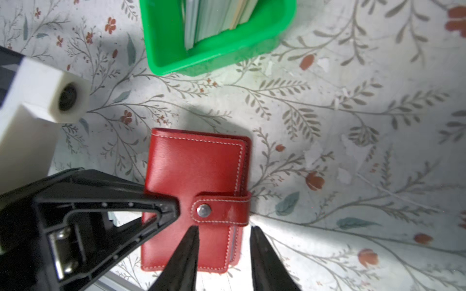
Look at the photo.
Q: If someone slid the red card holder located at 198,164 over to the glossy green plastic tray located at 188,64, would it travel up or down in the frame?
(A) down
(B) up
A: B
Q: gripper needs to avoid the glossy green plastic tray located at 188,64 — move left or right?
(A) right
(B) left
A: A
Q: Judging by the photo, is the red card holder located at 198,164 left of the gripper fingertips or right of them?
(A) left
(B) right
A: A
